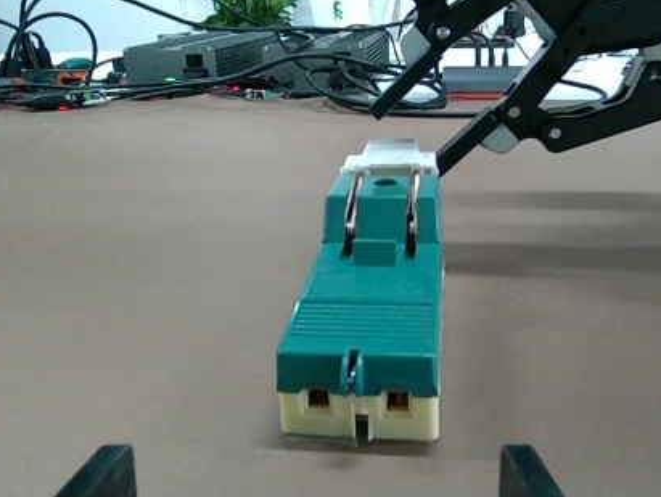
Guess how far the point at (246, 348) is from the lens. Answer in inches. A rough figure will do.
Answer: 9 in
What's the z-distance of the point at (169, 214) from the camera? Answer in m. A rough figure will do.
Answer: 0.36 m
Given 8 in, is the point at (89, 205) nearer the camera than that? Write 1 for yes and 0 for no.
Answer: 0
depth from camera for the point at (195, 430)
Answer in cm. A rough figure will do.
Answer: 18 cm
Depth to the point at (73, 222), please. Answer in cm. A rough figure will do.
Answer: 36 cm
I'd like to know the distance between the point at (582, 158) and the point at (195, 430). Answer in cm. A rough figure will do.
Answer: 34 cm
